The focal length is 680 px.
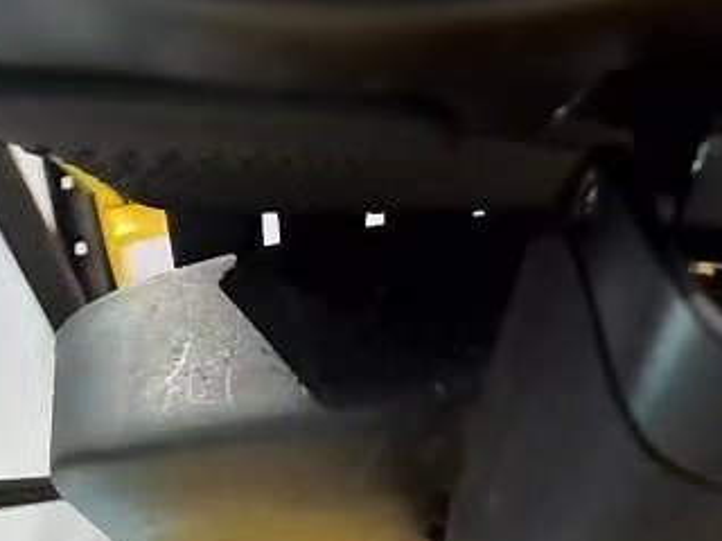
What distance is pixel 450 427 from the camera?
0.266ft

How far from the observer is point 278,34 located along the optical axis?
2.12 inches

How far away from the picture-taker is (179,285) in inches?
3.85

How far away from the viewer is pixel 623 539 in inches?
2.33

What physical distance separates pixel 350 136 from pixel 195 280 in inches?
1.80

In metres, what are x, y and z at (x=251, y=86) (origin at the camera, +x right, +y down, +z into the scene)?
(-0.009, -0.015, 0.058)

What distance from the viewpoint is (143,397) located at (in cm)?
8.9

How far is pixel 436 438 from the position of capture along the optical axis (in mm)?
82

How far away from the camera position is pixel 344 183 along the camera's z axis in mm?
71

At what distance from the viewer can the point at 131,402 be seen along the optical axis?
9.0cm

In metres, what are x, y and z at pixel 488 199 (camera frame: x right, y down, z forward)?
(0.013, -0.007, 0.070)

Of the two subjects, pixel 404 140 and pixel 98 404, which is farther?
pixel 98 404

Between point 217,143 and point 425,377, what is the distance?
3.7 cm

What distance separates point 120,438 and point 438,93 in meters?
0.06

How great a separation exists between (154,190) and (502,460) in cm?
4.7

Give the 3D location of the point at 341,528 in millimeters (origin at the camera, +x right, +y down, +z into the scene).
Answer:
(-3, 38, 97)

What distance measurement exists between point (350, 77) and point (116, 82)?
0.02 meters

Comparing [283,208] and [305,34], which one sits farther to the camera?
[283,208]

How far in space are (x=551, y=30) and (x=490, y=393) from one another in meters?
0.04

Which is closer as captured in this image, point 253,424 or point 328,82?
point 328,82

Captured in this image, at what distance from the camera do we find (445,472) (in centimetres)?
8.6
